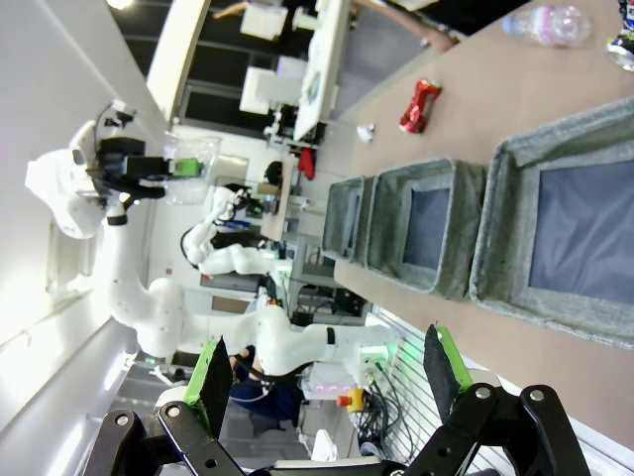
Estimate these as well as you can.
| the point at <190, 45> depth (from camera) | 451 centimeters |
| range to the point at <486, 103> | 55 centimeters |
| distance between the point at <347, 298> and the point at <190, 45> | 430 centimeters |
| camera distance difference the point at <371, 54> vs the point at <599, 180> | 303 centimeters |
| lens-to-point at <113, 113> distance | 50 centimeters |
| direct distance the point at <113, 113>–the point at <486, 103> | 63 centimeters |
